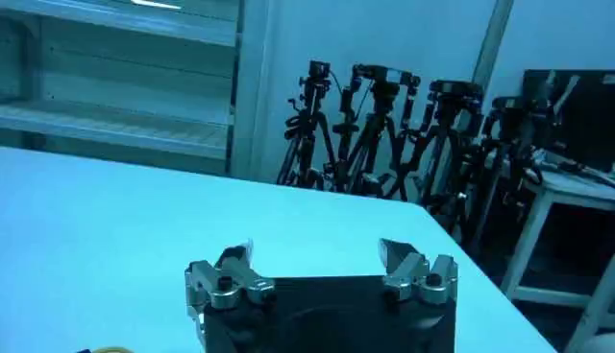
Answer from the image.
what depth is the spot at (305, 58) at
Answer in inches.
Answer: 49.5
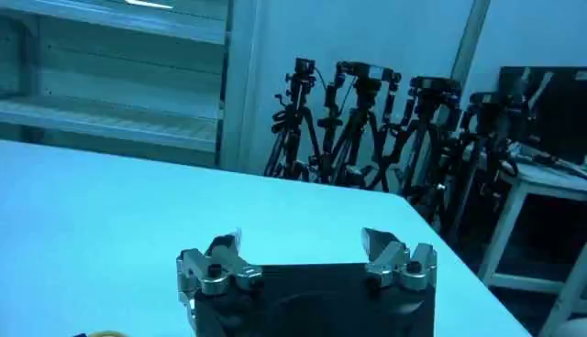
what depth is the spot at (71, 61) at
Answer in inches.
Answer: 44.9
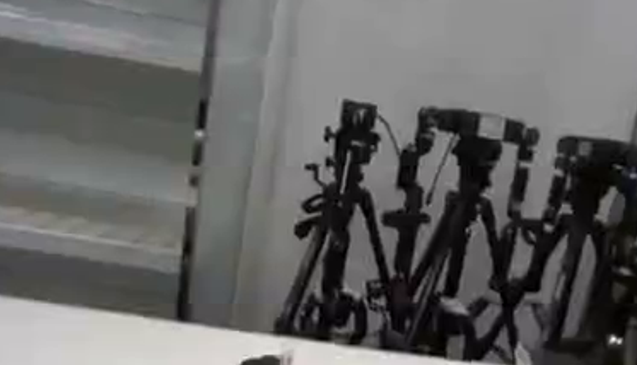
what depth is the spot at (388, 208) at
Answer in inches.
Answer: 63.0
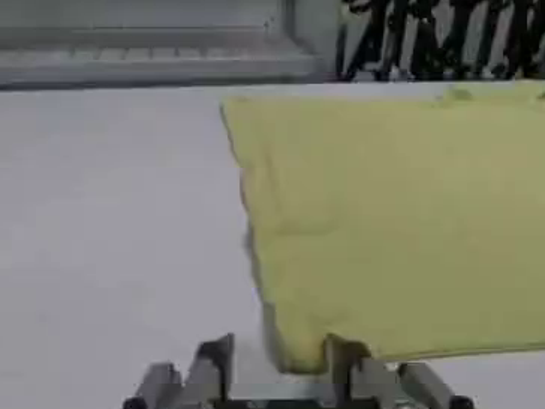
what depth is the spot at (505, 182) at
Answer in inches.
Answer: 17.3
